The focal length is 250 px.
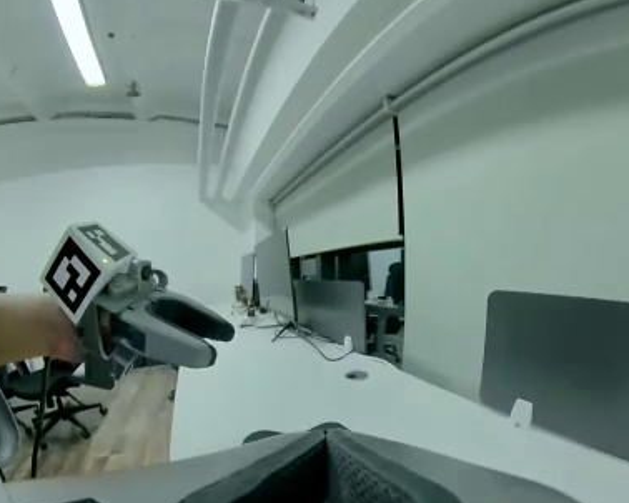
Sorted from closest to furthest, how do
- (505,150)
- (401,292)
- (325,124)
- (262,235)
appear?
(505,150)
(401,292)
(325,124)
(262,235)

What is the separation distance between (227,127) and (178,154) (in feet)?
2.780

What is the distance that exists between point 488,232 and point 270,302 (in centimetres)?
100.0

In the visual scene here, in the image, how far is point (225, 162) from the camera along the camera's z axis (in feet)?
7.085

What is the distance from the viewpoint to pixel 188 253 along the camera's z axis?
2993 millimetres

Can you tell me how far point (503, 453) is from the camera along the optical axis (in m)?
0.255

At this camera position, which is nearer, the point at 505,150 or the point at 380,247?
the point at 505,150

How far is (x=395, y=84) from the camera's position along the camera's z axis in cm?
94.7

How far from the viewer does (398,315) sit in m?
1.062

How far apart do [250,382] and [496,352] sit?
24.20 inches

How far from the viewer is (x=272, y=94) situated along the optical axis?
1557 mm

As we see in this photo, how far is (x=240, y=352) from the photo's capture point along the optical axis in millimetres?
909

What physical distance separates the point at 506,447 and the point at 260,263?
4.306 ft

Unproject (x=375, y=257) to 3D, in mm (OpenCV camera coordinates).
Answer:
(335, 26, 1374)

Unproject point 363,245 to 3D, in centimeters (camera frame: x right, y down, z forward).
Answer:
(25.2, -3.4, 129.5)

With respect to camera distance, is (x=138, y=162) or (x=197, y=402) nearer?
(x=197, y=402)

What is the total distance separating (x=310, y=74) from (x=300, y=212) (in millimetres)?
1037

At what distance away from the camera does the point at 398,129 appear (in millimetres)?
1057

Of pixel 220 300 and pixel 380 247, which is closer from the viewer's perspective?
pixel 380 247

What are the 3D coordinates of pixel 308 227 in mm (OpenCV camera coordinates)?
(-43, -181, 1892)

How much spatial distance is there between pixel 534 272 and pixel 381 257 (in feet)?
2.661

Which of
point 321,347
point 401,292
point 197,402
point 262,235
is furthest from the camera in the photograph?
point 262,235

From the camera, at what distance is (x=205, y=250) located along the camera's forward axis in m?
3.089
